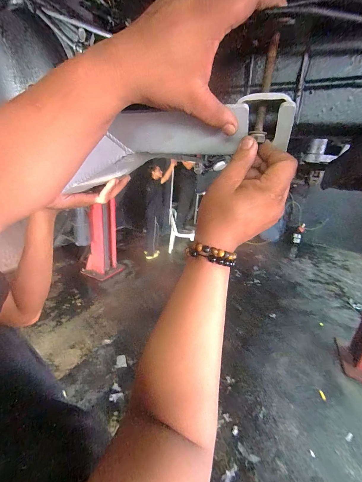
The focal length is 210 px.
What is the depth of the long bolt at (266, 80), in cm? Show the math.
Opposite edges: (275, 32), (260, 144)
Physical size: about 12.5 cm
Apparent size = sqrt((275 - 260)^2 + (144 - 32)^2) = 113 px
Distance = focal length * physical size / apparent size = 210 * 12.5 / 113 = 23.2 cm
